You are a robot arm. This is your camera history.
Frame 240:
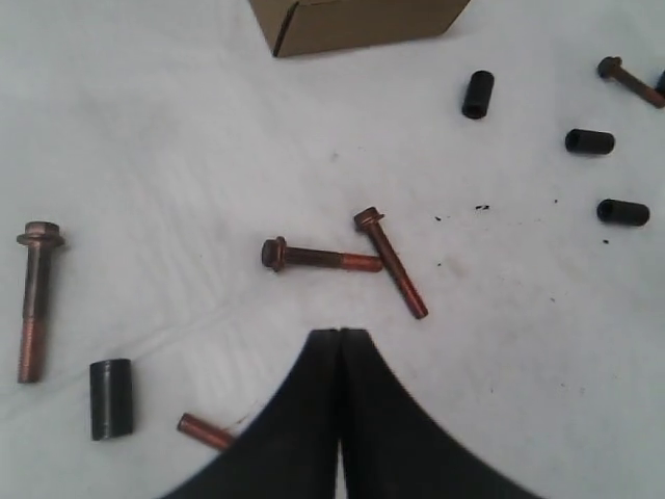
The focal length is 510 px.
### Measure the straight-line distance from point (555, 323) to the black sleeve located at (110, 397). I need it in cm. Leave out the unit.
27.6

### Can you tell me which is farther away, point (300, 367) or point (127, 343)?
point (127, 343)

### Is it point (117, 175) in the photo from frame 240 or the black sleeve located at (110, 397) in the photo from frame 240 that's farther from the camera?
point (117, 175) in the photo from frame 240

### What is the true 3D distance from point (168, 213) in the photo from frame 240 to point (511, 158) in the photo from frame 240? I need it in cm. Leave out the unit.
24.9

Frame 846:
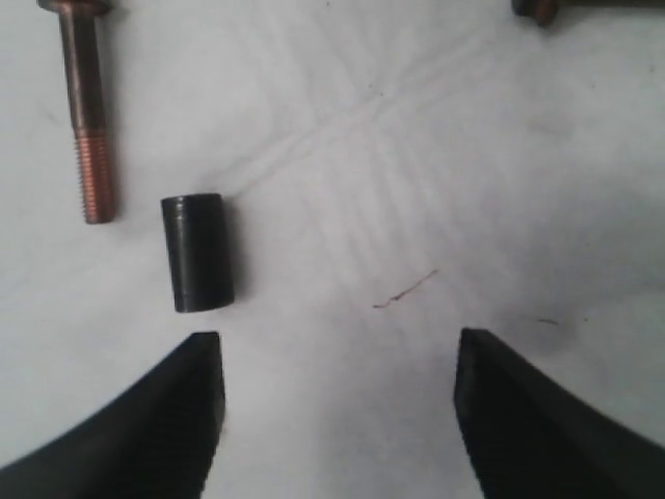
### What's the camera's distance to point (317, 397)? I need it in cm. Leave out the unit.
16.6

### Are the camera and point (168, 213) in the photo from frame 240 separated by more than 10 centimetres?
yes

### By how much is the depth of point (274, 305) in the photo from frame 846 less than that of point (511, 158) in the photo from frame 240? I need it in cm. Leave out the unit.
21.7

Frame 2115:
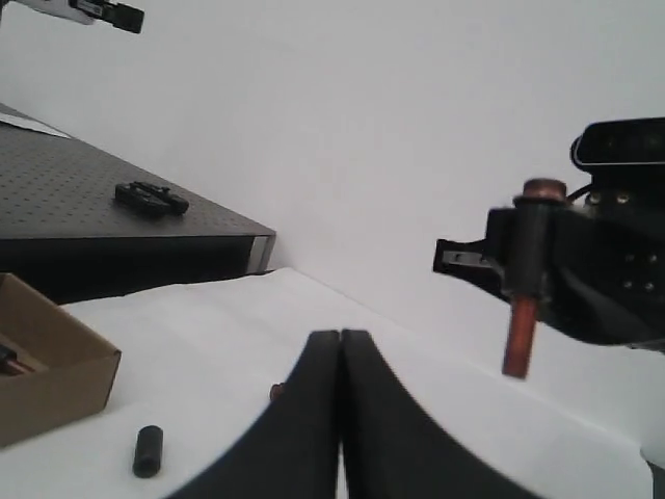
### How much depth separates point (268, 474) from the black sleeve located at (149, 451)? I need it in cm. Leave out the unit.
29.0

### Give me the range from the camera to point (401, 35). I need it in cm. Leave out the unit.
83.6

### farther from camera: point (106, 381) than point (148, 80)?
no

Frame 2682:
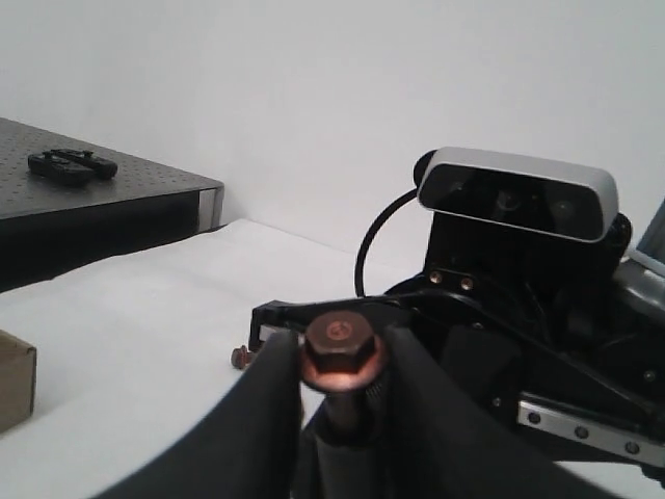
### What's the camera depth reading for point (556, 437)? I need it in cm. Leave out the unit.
17.6

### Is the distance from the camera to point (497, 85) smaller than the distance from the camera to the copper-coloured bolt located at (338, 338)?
no

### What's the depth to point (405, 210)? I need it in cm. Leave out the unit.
76.3

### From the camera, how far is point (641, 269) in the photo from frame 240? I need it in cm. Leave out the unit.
39.3

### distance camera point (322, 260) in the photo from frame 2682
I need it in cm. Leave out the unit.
75.5

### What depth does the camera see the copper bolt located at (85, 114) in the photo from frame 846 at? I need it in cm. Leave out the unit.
16.1

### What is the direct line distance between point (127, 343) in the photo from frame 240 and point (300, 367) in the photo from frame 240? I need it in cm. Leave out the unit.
18.4

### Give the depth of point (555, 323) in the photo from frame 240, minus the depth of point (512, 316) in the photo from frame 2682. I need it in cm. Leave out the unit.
14.2

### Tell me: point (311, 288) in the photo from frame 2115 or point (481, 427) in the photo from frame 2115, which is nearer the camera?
point (481, 427) in the photo from frame 2115

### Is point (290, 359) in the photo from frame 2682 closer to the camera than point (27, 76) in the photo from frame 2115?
yes

